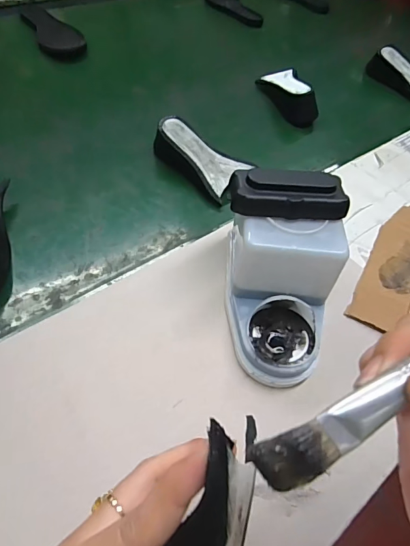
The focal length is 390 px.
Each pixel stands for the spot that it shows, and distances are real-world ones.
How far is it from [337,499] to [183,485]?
0.774ft

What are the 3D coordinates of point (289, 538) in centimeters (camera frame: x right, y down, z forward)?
(6.5, 20.4, 29.8)

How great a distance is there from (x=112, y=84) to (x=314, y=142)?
382 mm

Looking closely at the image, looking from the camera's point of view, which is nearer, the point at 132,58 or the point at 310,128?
the point at 310,128

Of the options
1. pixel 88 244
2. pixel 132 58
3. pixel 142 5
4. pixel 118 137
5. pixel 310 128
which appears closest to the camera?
pixel 88 244

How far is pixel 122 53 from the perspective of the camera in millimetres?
802

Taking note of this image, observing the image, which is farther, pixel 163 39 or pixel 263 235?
pixel 163 39

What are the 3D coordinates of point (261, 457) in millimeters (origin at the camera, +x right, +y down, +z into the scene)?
(18, 59, 124)

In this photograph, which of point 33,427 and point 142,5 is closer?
point 33,427

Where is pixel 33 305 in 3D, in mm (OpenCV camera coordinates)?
(-184, 35, 419)

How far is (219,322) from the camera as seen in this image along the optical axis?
15.91 inches

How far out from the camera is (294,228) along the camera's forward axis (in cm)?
35.5

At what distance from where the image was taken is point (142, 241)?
48.9cm

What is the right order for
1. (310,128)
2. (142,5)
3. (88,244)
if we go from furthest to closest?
(142,5), (310,128), (88,244)

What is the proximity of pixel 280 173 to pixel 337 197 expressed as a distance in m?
0.056

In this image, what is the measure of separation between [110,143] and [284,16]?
73.8 cm

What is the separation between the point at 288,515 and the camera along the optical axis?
0.306 meters

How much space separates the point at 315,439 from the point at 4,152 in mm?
602

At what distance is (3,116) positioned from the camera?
0.624 m

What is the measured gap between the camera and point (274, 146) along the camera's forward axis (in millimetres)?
653

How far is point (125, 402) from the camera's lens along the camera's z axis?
13.54 inches

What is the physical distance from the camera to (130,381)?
14.07 inches

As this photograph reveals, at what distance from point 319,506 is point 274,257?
207 mm
